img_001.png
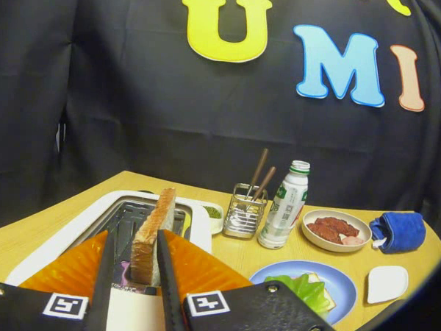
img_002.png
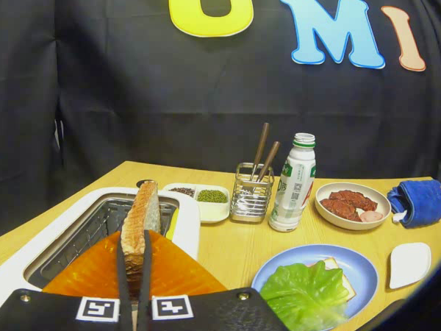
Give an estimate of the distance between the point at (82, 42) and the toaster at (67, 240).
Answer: A straight line from the point at (82, 42) to the toaster at (67, 240) would be 811 mm long.
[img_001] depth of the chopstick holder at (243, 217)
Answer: The depth of the chopstick holder at (243, 217) is 482 mm.
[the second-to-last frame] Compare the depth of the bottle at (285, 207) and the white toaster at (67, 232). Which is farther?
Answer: Seen from the camera, of the bottle at (285, 207) and the white toaster at (67, 232) the further one is the bottle.
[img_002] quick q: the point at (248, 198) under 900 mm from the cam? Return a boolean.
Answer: true
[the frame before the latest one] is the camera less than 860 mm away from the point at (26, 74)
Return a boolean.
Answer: true
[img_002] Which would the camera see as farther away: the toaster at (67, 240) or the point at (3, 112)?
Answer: Ranking the toaster at (67, 240) and the point at (3, 112) by depth, the farther comes out as the point at (3, 112).
